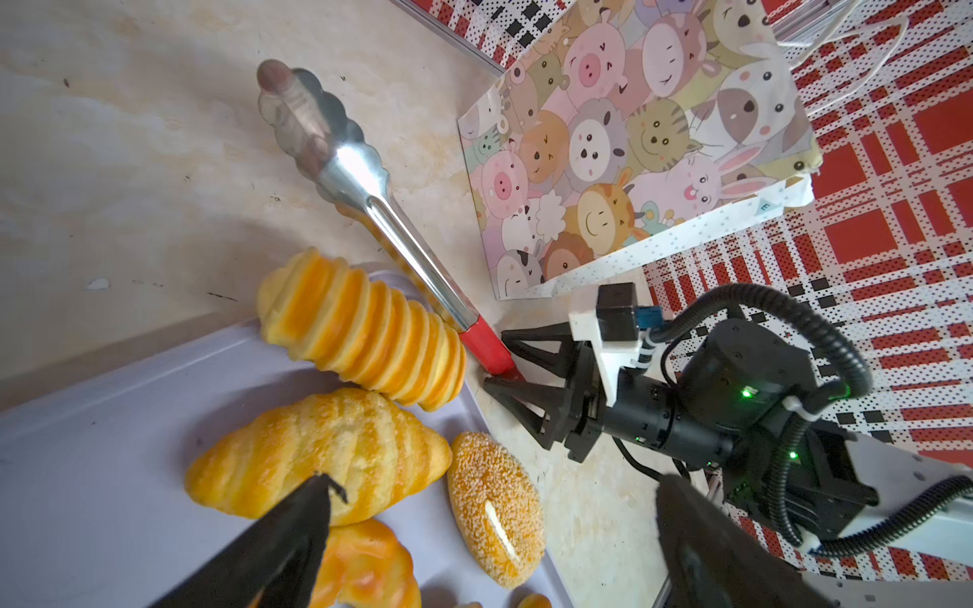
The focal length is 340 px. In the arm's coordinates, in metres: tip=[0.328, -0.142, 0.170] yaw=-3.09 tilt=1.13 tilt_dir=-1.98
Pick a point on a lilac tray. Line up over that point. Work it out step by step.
Lilac tray: pixel (106, 535)
Spot straight below the gripper: (330, 496)
Gap right in the image ≈ -0.073 m
Gap up in the image ≈ -0.012 m
Image right, in the arm's axes = (cos(yaw), sin(yaw)) = (cos(-3.09), sin(-3.09)) = (-0.999, -0.052)
Image up, in the arm's axes = (-sin(yaw), cos(yaw)) = (0.052, -0.999)
Move = gap right × image right + gap up × image up = -0.073 × (-0.999, -0.052) + (-0.012) × (0.052, -0.999) = (0.072, 0.016) m
Goal = tip + move = (0.328, -0.142) + (0.072, 0.016) = (0.400, -0.126) m
Length of the move = √(0.072² + 0.016²) = 0.074 m
Lined up before the move (within 0.02 m)? 0.074 ≥ 0.02, so no
